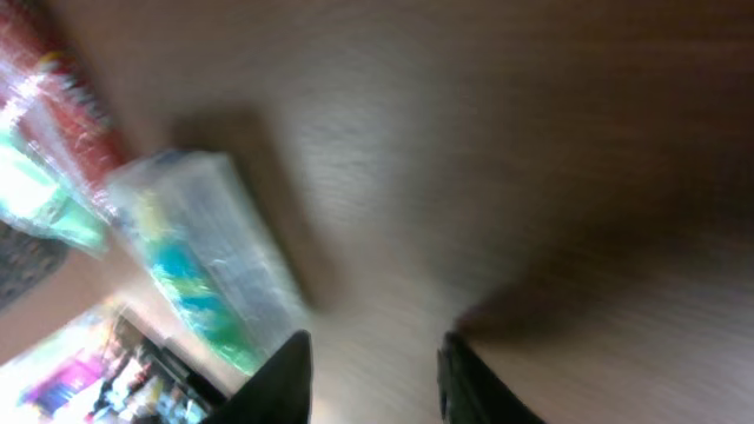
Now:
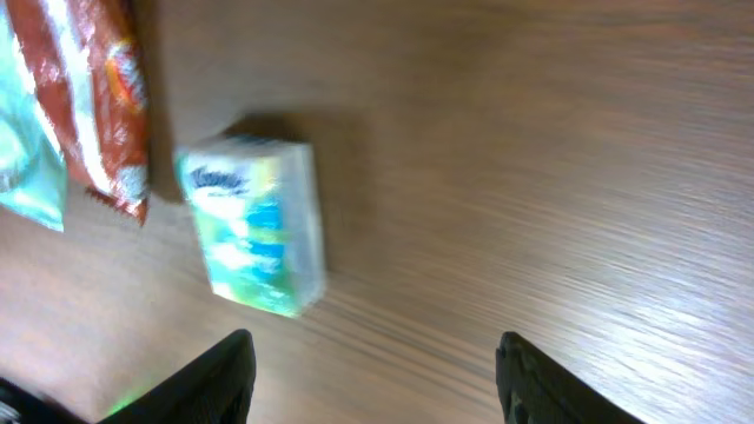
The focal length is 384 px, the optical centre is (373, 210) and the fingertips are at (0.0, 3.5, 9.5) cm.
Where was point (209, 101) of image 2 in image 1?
[150, 110]
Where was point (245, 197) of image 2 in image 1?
[146, 239]
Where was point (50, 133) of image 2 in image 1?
[57, 163]
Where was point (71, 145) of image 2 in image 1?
[70, 173]
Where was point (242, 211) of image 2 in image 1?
[152, 257]
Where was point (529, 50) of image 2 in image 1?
out of view
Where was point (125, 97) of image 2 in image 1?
[83, 120]
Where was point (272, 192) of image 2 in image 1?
[165, 234]
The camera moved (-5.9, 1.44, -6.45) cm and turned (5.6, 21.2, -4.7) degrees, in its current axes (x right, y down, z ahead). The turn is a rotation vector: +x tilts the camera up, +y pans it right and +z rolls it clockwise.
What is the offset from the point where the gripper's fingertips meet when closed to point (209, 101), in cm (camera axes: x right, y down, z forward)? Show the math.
In image 1: (150, 110)
Lens distortion: small
With the camera's turn undone = (150, 110) rotated by (-5.6, -21.2, 4.7) degrees = (-82, 90)
Shift in x = -82 - 209 = -291 px
Pixels from centre = -82 - 373 = -455 px
Depth = (focal length * move right - pixels from centre * move ahead) / shift = (384 * (-5.9) - (-455) * (-6.45)) / (-291) = (-2265.6 - 2934.75) / (-291) = -5200.35 / (-291) = 17.9 cm
Right of the camera = (x - centre x) * depth / focal length = (209 - 373) * 17.9 / 384 = -7.6 cm
Down from the camera = (y - centre y) * depth / focal length = (101 - 210) * 17.9 / 384 = -5.1 cm
From the fingertips = (right, down, depth) - fingertips = (-7.6, -5.1, 17.9) - (0.0, 3.5, 9.5) = (-7.6, -8.6, 8.4) cm
Between the fingers? no
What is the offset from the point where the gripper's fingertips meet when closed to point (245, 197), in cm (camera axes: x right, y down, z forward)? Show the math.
In image 1: (146, 239)
Lens distortion: small
With the camera's turn undone = (146, 239) rotated by (-5.6, -21.2, 4.7) degrees = (-125, 263)
Shift in x = -125 - 245 = -370 px
Pixels from centre = -125 - 373 = -498 px
Depth = (focal length * move right - pixels from centre * move ahead) / shift = (384 * (-5.9) - (-498) * (-6.45)) / (-370) = (-2265.6 - 3212.1) / (-370) = -5477.7 / (-370) = 14.8 cm
Right of the camera = (x - centre x) * depth / focal length = (245 - 373) * 14.8 / 384 = -4.9 cm
Down from the camera = (y - centre y) * depth / focal length = (197 - 210) * 14.8 / 384 = -0.5 cm
From the fingertips = (right, down, depth) - fingertips = (-4.9, -0.5, 14.8) - (0.0, 3.5, 9.5) = (-4.9, -4.0, 5.3) cm
Between the fingers? no
